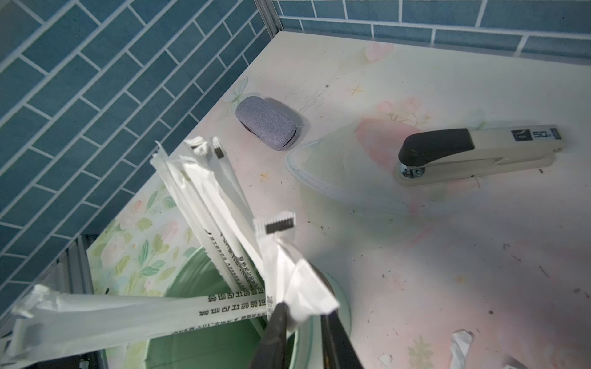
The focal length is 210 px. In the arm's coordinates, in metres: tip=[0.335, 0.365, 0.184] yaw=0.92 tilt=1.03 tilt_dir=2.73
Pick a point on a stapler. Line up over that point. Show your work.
Stapler: pixel (442, 155)
Spot straight below the gripper: (299, 310)
Gap right in the image ≈ 0.117 m
Gap up in the image ≈ 0.140 m
Image right, in the arm's axes = (cos(yaw), sin(yaw)) = (cos(0.92), sin(0.92)) = (0.606, 0.796)
Image up, in the arm's axes = (-sin(yaw), cos(yaw)) = (-0.796, 0.606)
Move = gap right × image right + gap up × image up = 0.117 × (0.606, 0.796) + 0.140 × (-0.796, 0.606) = (-0.041, 0.178) m
Goal = tip + move = (0.335, 0.365) + (-0.041, 0.178) = (0.294, 0.543) m
Distance to move = √((-0.041)² + 0.178²) = 0.183 m
Already lined up (within 0.02 m)? 0.183 ≥ 0.02, so no
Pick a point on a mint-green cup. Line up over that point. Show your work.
Mint-green cup: pixel (183, 349)
Spot straight below the gripper: (299, 310)
Gap right in the image ≈ -0.103 m
Gap up in the image ≈ -0.021 m
Image right, in the arm's axes = (cos(yaw), sin(yaw)) = (cos(0.92), sin(0.92)) = (0.606, 0.796)
Image up, in the arm's axes = (-sin(yaw), cos(yaw)) = (-0.796, 0.606)
Move = gap right × image right + gap up × image up = -0.103 × (0.606, 0.796) + (-0.021) × (-0.796, 0.606) = (-0.046, -0.095) m
Goal = tip + move = (0.335, 0.365) + (-0.046, -0.095) = (0.289, 0.270) m
Distance to move = √((-0.046)² + (-0.095)²) = 0.106 m
Already lined up (within 0.02 m)? 0.106 ≥ 0.02, so no
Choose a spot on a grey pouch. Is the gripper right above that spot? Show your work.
Grey pouch: pixel (267, 122)
Spot straight below the gripper: (299, 310)
Gap right in the image ≈ -0.109 m
Gap up in the image ≈ 0.282 m
Image right, in the arm's axes = (cos(yaw), sin(yaw)) = (cos(0.92), sin(0.92)) = (0.606, 0.796)
Image up, in the arm's axes = (-sin(yaw), cos(yaw)) = (-0.796, 0.606)
Move = gap right × image right + gap up × image up = -0.109 × (0.606, 0.796) + 0.282 × (-0.796, 0.606) = (-0.291, 0.084) m
Goal = tip + move = (0.335, 0.365) + (-0.291, 0.084) = (0.044, 0.449) m
Distance to move = √((-0.291)² + 0.084²) = 0.303 m
Lined up (within 0.02 m)? 0.303 ≥ 0.02, so no
